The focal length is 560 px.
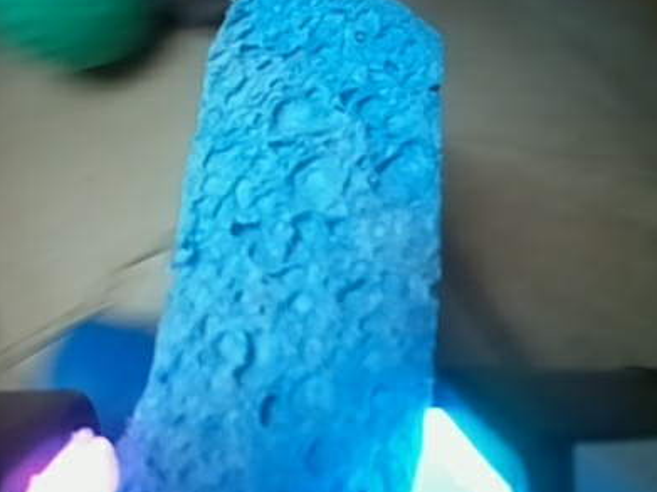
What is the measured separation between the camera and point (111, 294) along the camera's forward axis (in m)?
0.14

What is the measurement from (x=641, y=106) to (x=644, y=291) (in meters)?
0.04

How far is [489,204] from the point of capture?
0.14m

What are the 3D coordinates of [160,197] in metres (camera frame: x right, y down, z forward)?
(-0.044, -0.013, 0.142)

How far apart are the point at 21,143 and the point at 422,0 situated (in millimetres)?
117

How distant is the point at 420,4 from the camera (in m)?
0.14

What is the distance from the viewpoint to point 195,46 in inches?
5.78

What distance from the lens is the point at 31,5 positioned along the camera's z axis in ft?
0.39

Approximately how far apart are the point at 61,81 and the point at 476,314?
0.418 ft

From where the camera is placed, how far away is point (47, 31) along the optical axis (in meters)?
0.12

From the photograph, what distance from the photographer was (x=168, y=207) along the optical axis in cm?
14.1

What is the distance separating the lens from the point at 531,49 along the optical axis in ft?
0.47

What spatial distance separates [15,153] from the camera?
145mm

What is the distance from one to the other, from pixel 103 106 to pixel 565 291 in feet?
0.42

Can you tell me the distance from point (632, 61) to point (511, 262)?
5.9 cm

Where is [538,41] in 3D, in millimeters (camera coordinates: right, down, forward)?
(52, -51, 142)

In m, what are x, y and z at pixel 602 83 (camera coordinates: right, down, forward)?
(0.066, -0.039, 0.141)

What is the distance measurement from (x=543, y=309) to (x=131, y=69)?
0.400 feet
